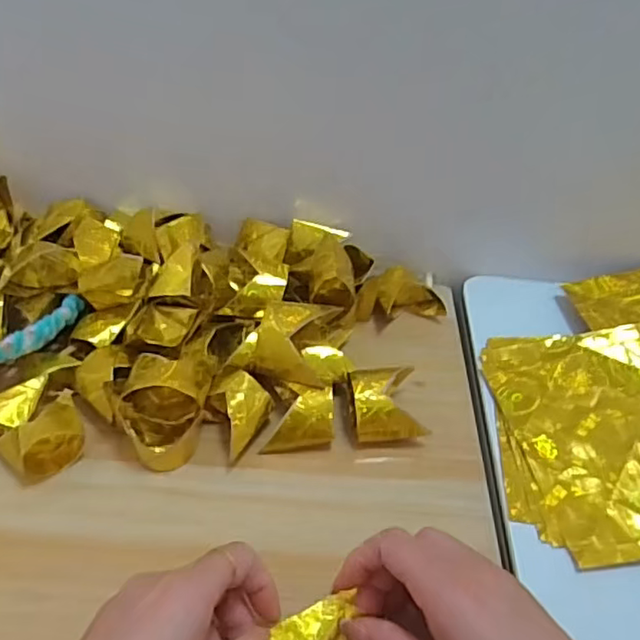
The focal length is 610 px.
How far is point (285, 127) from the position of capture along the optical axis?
1.924 ft

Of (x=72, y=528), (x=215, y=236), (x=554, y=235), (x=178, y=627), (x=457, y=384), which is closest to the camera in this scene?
(x=178, y=627)

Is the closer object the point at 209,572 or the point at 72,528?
the point at 209,572

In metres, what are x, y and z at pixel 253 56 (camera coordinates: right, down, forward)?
(-0.063, -0.251, 0.581)

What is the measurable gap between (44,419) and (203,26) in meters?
0.386

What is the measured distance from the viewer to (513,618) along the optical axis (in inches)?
9.96

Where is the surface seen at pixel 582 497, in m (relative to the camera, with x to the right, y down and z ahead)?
(0.153, 0.103, 0.355)

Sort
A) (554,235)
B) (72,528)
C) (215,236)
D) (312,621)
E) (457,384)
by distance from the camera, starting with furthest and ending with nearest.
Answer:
(554,235) → (215,236) → (457,384) → (72,528) → (312,621)

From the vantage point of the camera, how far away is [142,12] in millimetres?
541

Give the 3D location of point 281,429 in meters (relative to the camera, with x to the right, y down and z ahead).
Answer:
(-0.024, 0.067, 0.376)

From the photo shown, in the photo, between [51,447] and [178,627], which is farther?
[51,447]

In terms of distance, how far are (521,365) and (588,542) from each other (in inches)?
5.12

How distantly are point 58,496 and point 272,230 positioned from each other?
0.241 meters

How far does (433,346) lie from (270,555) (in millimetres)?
210

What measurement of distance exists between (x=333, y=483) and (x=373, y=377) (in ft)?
0.236

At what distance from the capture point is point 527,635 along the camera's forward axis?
25.0 centimetres

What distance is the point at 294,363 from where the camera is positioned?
15.25 inches

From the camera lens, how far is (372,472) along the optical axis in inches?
14.96

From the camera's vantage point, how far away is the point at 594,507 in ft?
1.151

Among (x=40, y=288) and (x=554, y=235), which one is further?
(x=554, y=235)

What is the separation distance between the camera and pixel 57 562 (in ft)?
1.050

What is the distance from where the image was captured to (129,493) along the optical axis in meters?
0.353

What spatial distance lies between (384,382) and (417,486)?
6.7 centimetres
